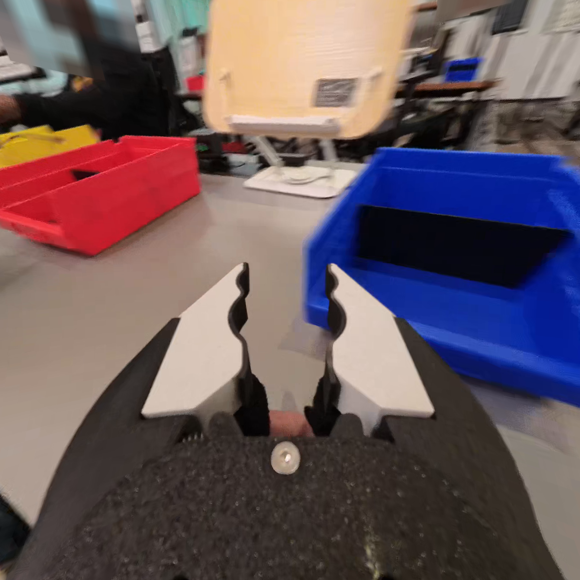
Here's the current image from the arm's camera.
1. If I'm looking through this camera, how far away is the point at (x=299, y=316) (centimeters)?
26.7 centimeters
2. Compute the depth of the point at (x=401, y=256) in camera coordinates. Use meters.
0.304 meters
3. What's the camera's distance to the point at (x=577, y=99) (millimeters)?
4171 millimeters
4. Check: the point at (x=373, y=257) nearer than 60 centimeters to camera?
yes
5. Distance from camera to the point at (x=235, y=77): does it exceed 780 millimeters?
no
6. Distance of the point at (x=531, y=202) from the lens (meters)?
0.315 meters
